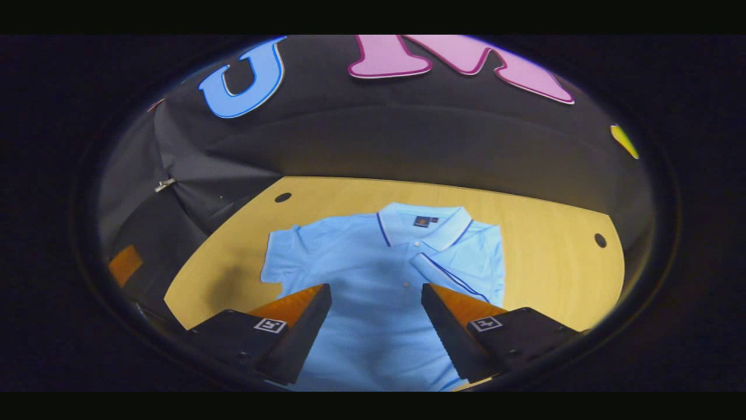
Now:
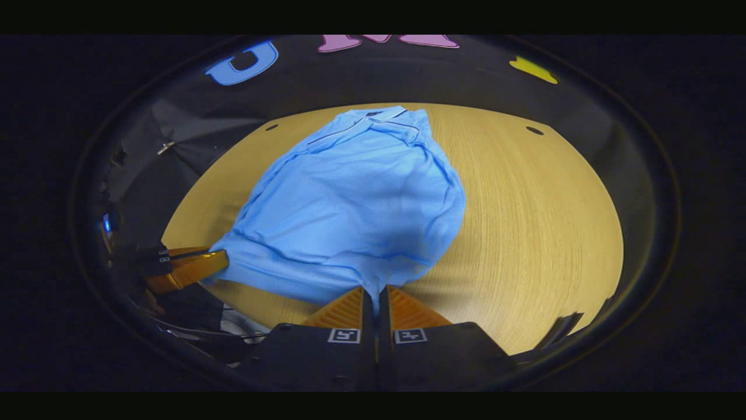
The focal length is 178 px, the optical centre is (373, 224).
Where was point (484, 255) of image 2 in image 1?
out of view
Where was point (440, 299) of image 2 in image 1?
out of view
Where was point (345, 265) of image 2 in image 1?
out of view
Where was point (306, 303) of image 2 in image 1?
out of view
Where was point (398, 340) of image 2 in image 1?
on the gripper
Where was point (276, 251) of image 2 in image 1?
out of view
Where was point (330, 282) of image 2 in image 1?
out of view
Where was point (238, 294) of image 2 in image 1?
out of view
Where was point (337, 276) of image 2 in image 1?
out of view
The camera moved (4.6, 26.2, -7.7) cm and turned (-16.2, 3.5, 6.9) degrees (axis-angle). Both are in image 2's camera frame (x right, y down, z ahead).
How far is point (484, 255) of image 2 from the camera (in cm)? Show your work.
In image 1: out of view, so can't triangulate
Estimated depth: about 16.9 cm
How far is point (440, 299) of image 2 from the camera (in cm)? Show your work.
In image 1: out of view, so can't triangulate
Estimated depth: about 15.5 cm
